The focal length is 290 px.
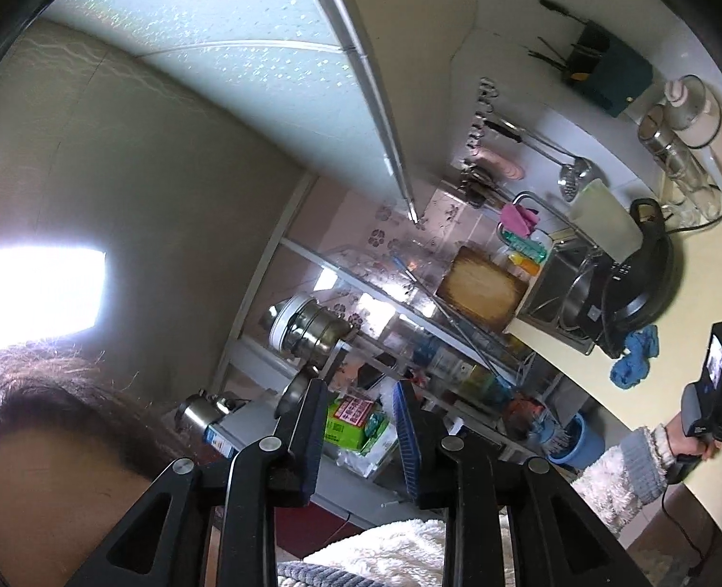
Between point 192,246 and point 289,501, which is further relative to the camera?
point 192,246

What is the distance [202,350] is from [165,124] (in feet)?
4.859

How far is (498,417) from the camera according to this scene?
141.6cm

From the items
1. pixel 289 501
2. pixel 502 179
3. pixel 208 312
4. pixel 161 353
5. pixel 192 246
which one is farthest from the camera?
pixel 208 312

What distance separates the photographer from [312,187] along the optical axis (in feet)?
5.624

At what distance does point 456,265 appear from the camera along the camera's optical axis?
4.790 feet

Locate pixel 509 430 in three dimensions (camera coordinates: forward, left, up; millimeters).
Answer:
(1308, -804, -715)

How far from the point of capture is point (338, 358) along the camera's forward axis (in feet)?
4.422

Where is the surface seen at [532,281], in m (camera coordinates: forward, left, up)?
(1.305, -0.866, 0.074)

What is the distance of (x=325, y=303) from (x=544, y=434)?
1484 mm

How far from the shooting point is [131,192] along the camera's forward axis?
2.379ft

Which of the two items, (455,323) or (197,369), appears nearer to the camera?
(455,323)

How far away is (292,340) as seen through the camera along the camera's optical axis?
1362mm

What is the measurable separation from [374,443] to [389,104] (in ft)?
4.544

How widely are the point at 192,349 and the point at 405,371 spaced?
4.314 ft

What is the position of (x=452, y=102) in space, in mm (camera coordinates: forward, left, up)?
(720, -276, 582)

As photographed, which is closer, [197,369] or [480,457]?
[480,457]

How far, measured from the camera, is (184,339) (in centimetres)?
149.3

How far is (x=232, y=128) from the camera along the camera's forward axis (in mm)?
966

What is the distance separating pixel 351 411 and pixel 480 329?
0.804 meters

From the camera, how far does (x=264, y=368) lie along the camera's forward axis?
1962 mm

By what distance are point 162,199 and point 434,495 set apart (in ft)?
3.915

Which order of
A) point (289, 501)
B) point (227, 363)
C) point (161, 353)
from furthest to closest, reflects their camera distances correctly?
point (227, 363)
point (161, 353)
point (289, 501)
